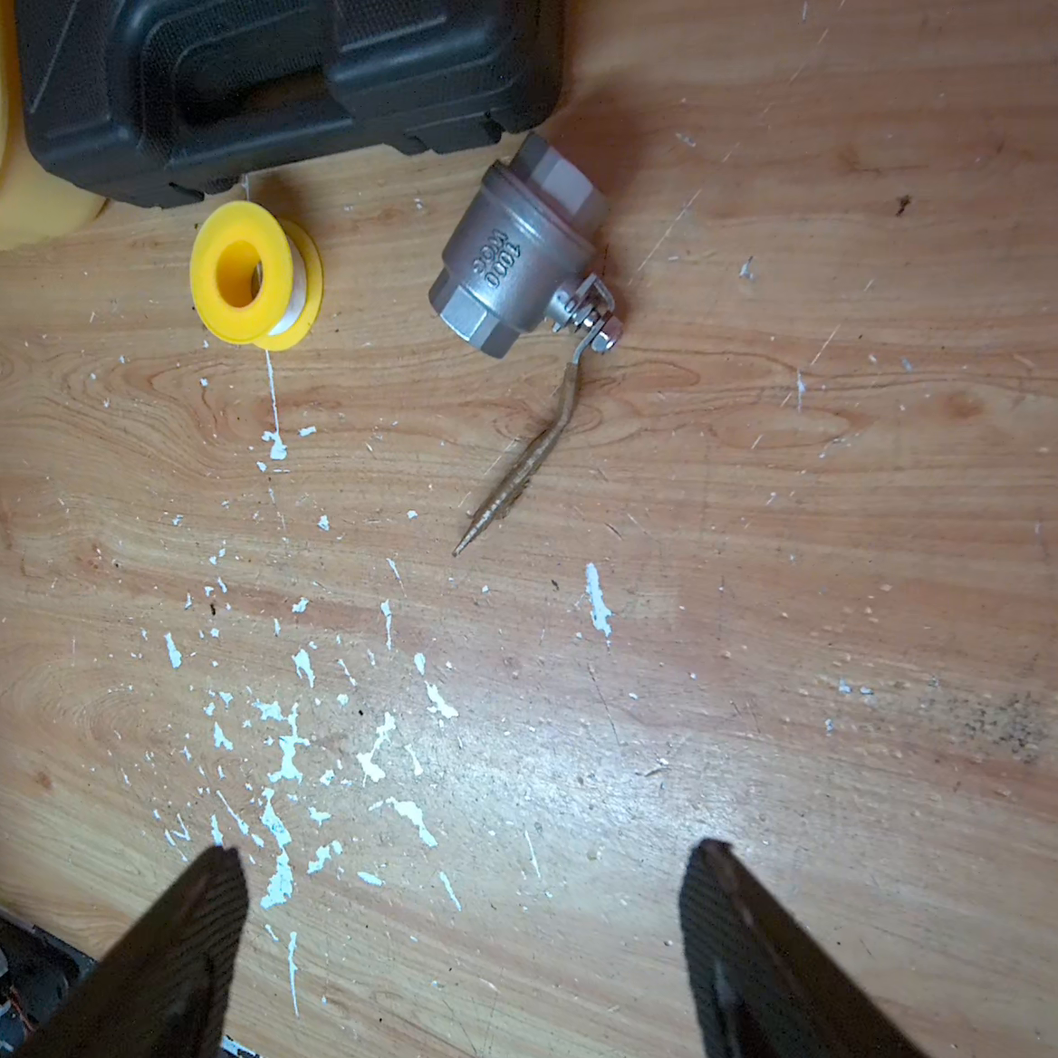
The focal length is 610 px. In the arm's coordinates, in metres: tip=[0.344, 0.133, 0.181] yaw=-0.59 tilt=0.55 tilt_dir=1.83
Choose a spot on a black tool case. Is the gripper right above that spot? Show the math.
Black tool case: at (178, 96)
Where the gripper would land: (641, 621)
Error right in the picture ≈ -0.191 m
Error up in the picture ≈ 0.202 m
Picture right, in the arm's axes = (cos(yaw), sin(yaw)) = (cos(-0.59), sin(-0.59)) = (0.831, -0.556)
Picture up, in the arm's axes = (-sin(yaw), cos(yaw)) = (0.556, 0.831)
Move = error right · picture right + error up · picture up = -0.191 · (0.831, -0.556) + 0.202 · (0.556, 0.831) = (-0.046, 0.274) m
Target = tip + move = (0.344, 0.133) + (-0.046, 0.274) = (0.298, 0.407) m
Length of the move = √((-0.046)² + 0.274²) = 0.278 m
Lined up (within 0.02 m)? 0.278 ≥ 0.02, so no
